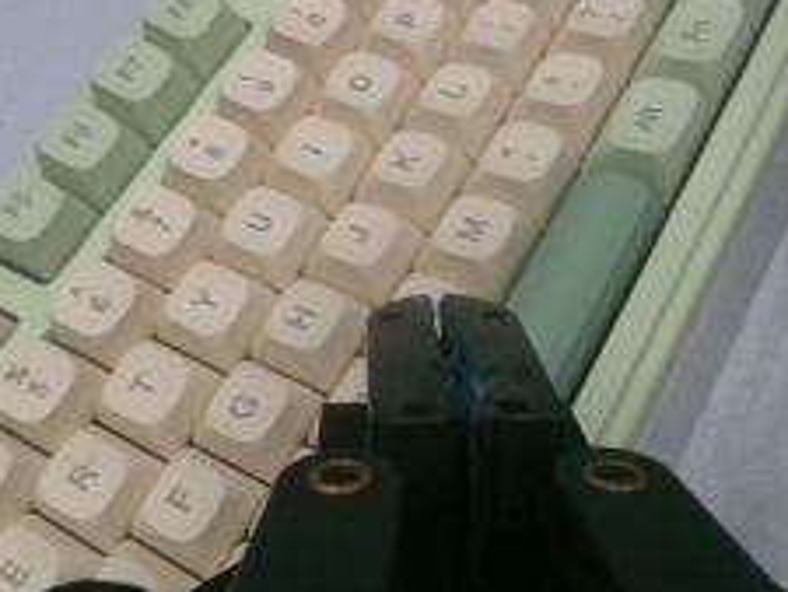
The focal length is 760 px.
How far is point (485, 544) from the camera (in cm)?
9.3
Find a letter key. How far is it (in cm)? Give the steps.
Location: (180, 320)
Opposite edges: (192, 351), (234, 274)
Size in pixels = √((234 − 192)² + (351 − 274)²) = 88 px
Physical size ≈ 2.1 cm
Depth = focal length × physical size ÷ size in pixels = 760 × 2.1 ÷ 88 = 18.1 cm
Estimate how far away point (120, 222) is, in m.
0.188
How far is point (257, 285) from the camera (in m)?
0.184
